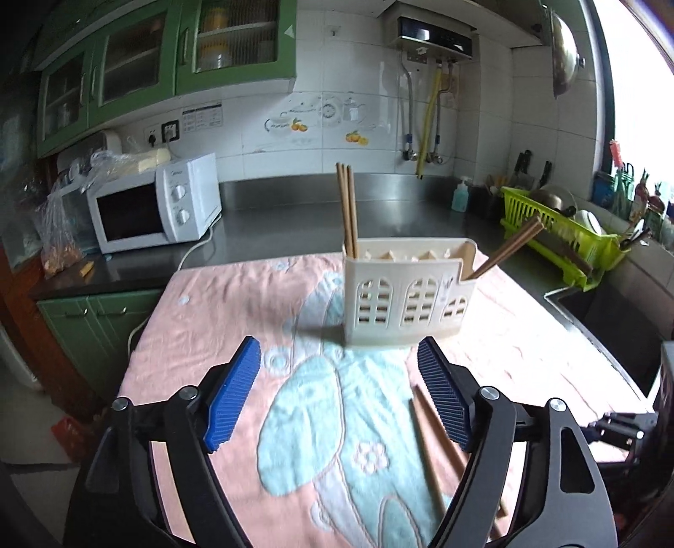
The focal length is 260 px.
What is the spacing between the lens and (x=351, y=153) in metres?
1.028

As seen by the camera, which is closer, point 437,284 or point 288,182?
point 437,284

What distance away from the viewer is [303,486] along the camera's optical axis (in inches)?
7.62

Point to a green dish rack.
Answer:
(563, 232)

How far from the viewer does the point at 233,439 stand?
23.1 cm

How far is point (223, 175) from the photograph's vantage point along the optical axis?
3.122 feet

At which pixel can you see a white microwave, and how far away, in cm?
(156, 207), 62.0 cm

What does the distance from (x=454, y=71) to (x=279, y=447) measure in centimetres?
143.4

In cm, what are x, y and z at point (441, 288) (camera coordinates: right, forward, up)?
(13.3, 32.0, -2.0)

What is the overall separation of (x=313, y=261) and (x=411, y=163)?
2.641 feet

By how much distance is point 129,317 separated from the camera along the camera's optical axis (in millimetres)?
583

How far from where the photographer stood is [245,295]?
0.470 m

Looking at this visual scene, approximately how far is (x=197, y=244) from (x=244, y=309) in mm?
338

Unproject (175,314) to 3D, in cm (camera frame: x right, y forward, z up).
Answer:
(-30.4, 40.9, -7.8)

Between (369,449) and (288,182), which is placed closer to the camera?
(369,449)

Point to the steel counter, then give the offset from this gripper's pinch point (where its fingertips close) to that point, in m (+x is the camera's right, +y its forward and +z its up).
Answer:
(295, 219), offset (-0.152, 0.746, 0.217)

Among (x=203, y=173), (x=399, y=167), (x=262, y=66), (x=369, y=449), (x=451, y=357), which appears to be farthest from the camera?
(x=399, y=167)

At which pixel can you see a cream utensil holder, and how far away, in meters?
[409, 291], 0.317 meters

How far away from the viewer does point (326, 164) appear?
1033 millimetres

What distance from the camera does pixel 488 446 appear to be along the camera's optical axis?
0.158 feet

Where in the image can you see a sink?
(607,304)

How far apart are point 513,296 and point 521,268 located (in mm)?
215

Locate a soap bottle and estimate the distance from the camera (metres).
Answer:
(460, 195), 1.019 metres
